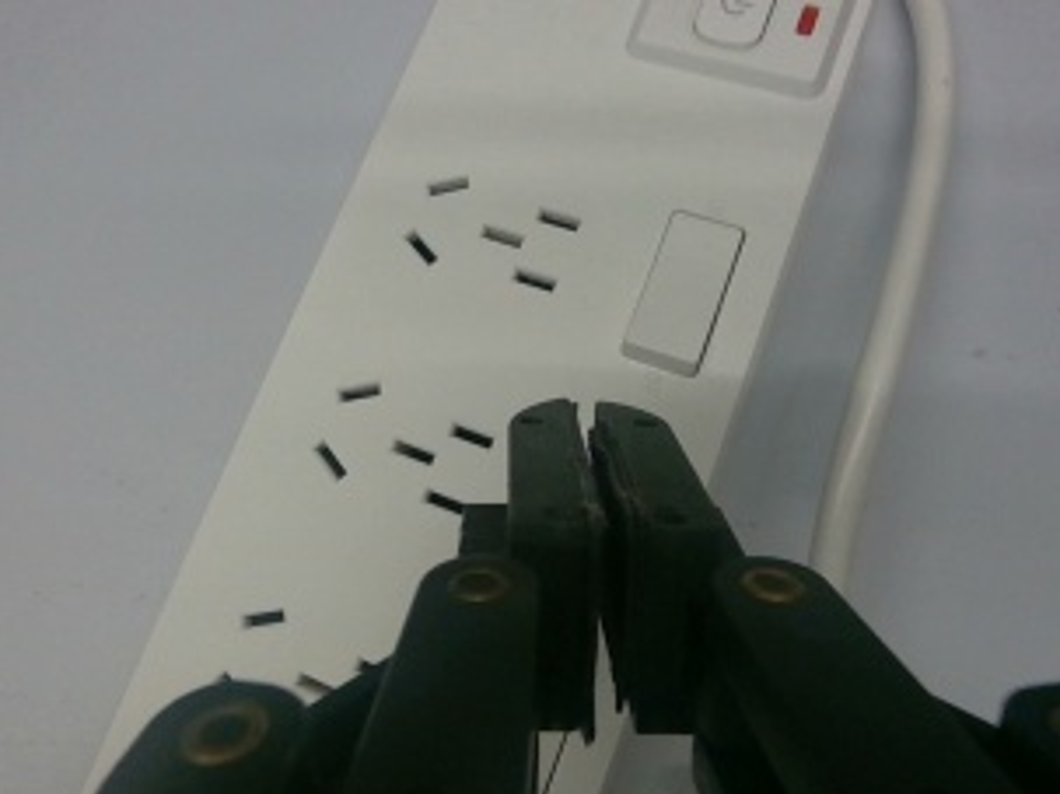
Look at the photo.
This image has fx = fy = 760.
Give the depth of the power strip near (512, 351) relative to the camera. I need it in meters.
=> 0.139 m.
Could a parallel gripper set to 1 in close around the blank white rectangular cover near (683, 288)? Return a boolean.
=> True
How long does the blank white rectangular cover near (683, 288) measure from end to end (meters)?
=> 0.029 m.
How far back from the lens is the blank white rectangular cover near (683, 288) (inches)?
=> 5.3 in.
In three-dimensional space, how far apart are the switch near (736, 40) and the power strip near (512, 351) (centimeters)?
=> 7.3 cm.
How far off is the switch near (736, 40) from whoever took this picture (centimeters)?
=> 14.3 cm.
